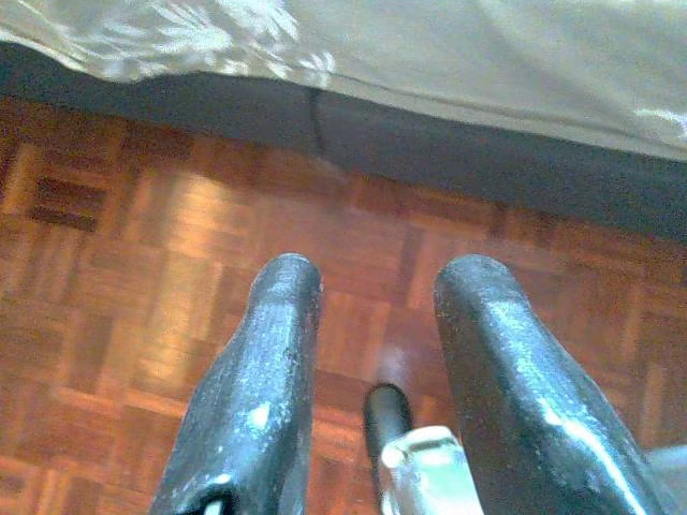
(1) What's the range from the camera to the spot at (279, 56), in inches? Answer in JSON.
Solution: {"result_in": 15.9}
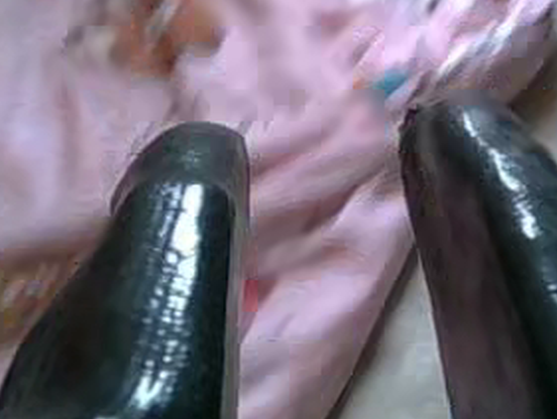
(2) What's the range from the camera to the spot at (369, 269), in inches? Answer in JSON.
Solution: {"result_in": 17.7}
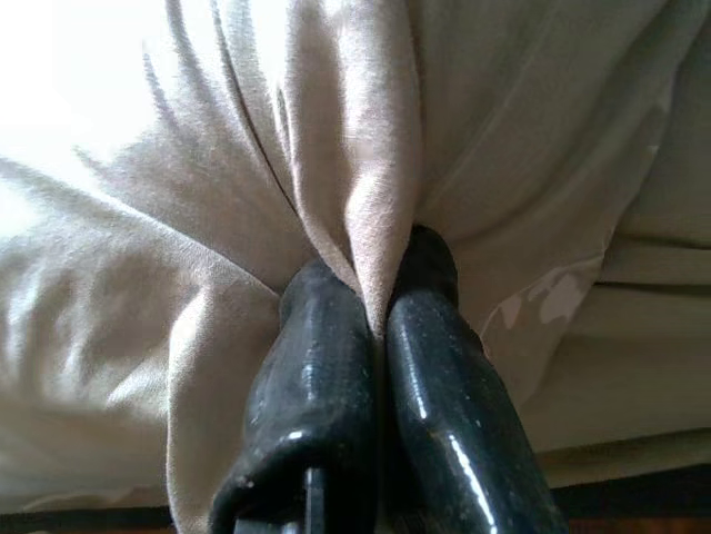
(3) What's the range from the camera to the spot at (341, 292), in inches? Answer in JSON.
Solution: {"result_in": 2.8}
